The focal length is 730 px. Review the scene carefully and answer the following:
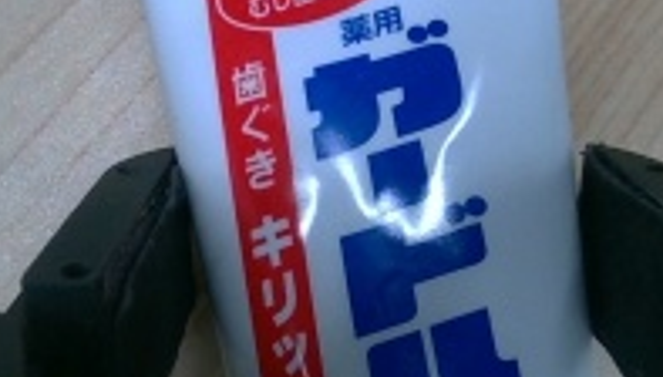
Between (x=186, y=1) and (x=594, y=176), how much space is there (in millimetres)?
55

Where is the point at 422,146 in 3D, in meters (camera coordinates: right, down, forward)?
(0.011, -0.005, 0.091)

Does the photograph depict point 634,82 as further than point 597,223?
Yes

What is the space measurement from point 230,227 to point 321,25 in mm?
28

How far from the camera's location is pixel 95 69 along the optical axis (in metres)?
0.105

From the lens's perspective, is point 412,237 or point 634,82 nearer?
point 412,237

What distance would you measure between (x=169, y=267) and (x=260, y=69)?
0.089 ft

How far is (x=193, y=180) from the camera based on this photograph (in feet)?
0.263

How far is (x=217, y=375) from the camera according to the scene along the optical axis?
4.32 inches

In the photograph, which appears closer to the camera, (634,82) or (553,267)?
(553,267)

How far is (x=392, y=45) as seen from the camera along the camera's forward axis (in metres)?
0.092

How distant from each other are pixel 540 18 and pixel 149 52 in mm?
55

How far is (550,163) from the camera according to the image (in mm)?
83

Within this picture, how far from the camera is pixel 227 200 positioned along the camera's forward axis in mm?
83

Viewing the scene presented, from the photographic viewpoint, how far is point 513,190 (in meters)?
0.093

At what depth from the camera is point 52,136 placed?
105mm

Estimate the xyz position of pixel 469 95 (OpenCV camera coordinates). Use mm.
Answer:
(17, -12, 93)

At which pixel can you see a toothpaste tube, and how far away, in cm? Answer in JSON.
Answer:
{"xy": [388, 244], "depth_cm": 8.8}
